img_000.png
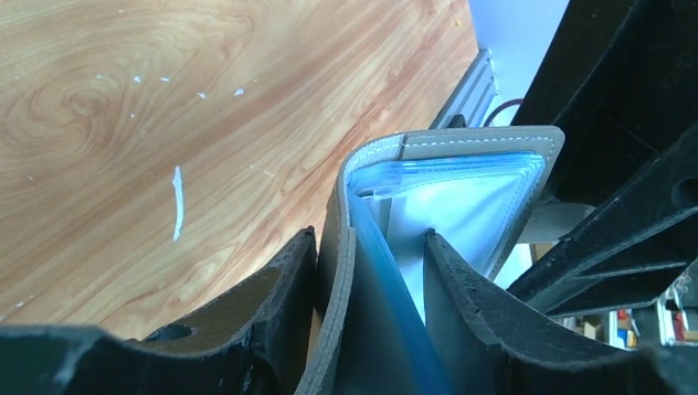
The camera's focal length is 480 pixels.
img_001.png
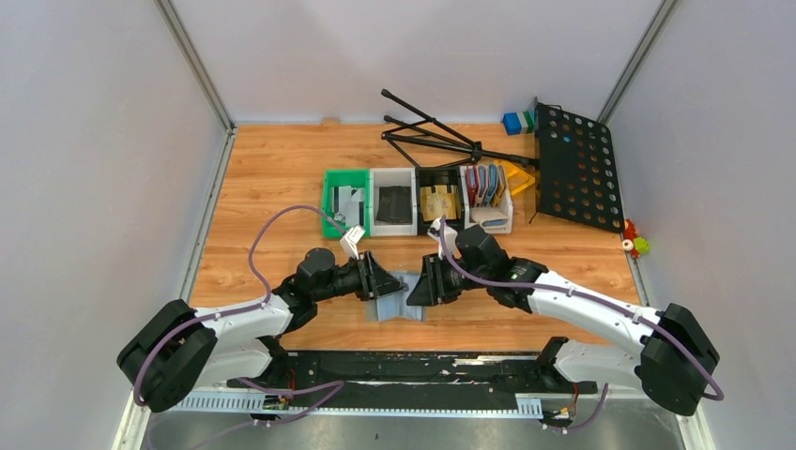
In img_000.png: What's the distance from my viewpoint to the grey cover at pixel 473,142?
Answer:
13.2 cm
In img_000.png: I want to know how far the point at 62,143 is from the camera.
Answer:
17.9 cm
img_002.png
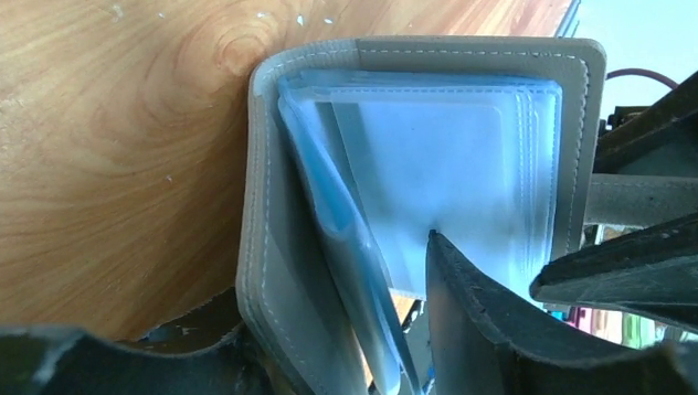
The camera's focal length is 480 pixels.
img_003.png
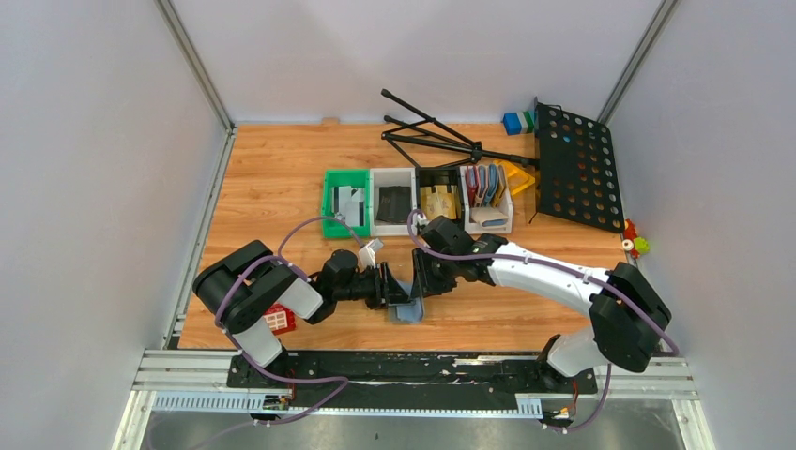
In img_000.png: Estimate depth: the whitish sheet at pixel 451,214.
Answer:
14.3 cm
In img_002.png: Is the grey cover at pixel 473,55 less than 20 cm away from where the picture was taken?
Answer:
yes
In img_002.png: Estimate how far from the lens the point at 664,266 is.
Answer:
10.6 cm
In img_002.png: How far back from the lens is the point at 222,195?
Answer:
12.3 cm
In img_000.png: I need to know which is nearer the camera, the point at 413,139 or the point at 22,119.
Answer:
the point at 413,139
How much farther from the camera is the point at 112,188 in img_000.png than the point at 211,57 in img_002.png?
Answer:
8.4 cm
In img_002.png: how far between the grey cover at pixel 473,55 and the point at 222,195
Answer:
7.3 cm
